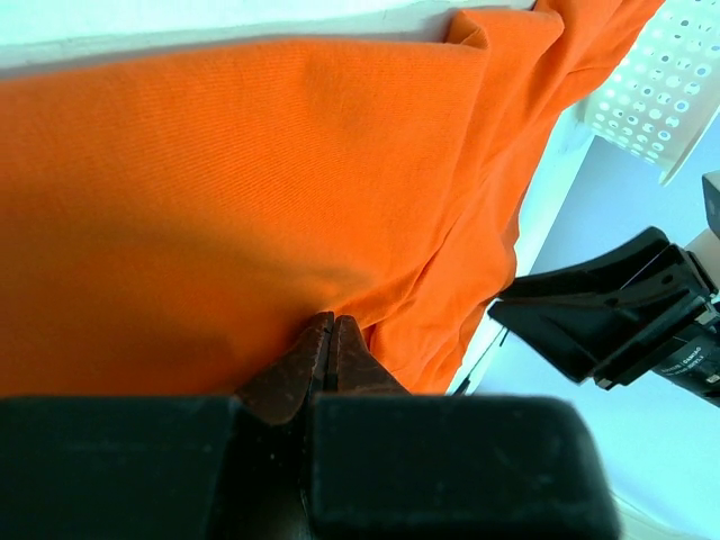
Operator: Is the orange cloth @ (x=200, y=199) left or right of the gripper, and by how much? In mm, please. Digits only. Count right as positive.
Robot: -22
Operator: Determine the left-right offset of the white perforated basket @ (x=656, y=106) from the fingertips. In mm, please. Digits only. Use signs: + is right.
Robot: 234
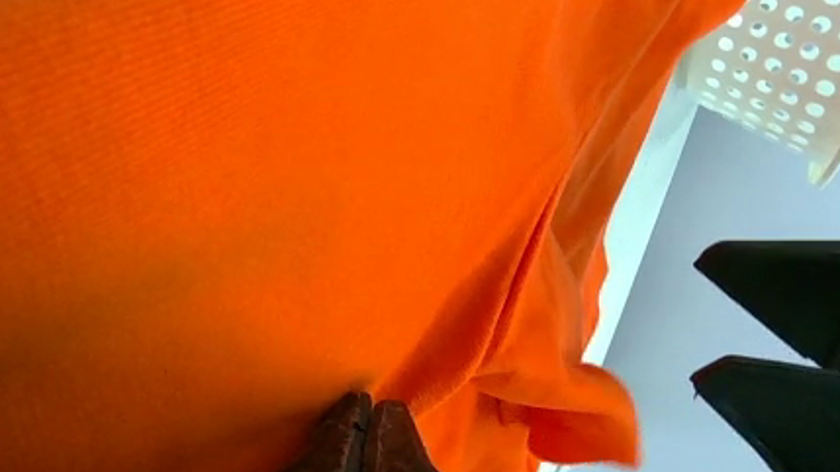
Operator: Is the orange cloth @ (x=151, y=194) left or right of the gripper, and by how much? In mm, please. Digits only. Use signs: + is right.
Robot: -20
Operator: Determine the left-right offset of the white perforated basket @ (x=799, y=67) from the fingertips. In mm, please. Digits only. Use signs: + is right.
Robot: 190
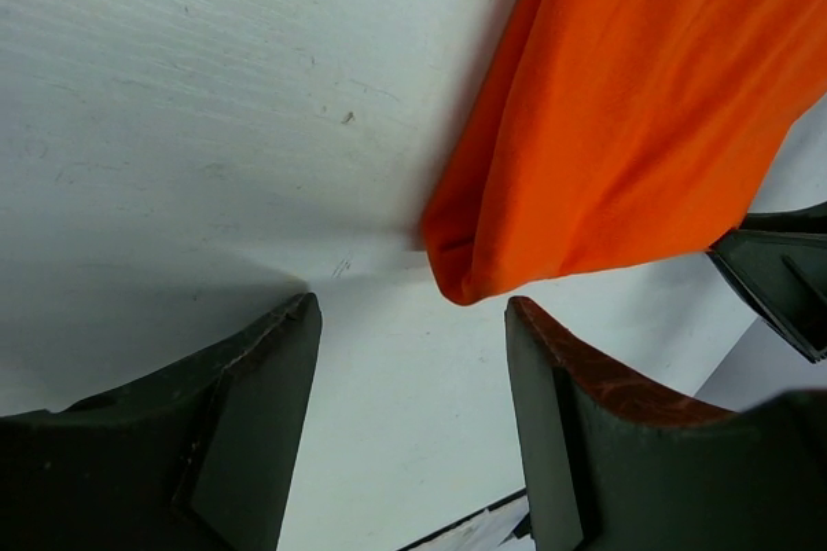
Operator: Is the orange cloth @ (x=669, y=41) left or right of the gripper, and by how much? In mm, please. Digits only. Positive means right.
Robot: 76
